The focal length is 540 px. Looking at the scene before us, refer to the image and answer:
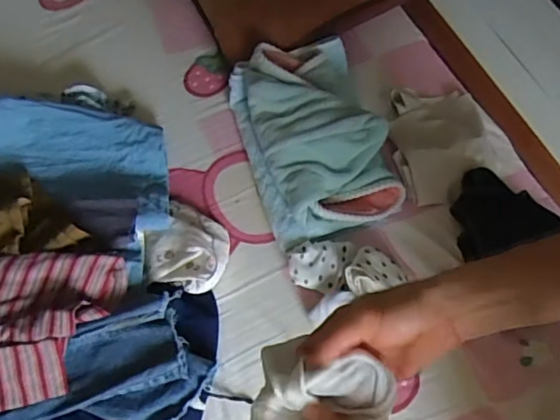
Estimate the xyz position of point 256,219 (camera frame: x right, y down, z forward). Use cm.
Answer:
(-3.5, 1.4, 83.6)

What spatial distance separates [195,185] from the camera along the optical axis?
871 millimetres

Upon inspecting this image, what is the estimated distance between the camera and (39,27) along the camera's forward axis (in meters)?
1.010

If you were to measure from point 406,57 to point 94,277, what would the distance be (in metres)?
0.626

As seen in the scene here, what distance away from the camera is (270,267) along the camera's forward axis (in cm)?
80.7

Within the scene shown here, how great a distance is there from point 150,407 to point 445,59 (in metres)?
0.724

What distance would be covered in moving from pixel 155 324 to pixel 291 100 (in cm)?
36.9

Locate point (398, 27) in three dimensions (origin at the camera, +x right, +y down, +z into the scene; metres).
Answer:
(0.211, -0.324, 0.949)

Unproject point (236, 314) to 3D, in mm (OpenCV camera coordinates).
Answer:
(-61, 150, 784)

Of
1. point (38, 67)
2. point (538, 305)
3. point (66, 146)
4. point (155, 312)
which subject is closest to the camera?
point (538, 305)

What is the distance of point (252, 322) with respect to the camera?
784 millimetres

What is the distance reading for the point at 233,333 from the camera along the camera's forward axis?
773 millimetres

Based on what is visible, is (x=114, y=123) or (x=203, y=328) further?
(x=114, y=123)

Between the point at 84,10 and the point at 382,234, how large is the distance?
677 millimetres

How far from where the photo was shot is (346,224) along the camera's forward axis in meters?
0.778

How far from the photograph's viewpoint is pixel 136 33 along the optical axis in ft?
3.256

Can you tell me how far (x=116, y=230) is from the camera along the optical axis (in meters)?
0.788

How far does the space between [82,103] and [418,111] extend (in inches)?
21.05

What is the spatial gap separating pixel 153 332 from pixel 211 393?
113mm

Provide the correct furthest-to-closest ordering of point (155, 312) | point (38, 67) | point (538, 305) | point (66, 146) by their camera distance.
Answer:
point (38, 67) > point (66, 146) > point (155, 312) > point (538, 305)

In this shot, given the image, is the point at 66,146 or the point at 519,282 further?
the point at 66,146

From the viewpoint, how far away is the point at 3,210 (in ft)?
2.456

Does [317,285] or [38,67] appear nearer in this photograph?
[317,285]
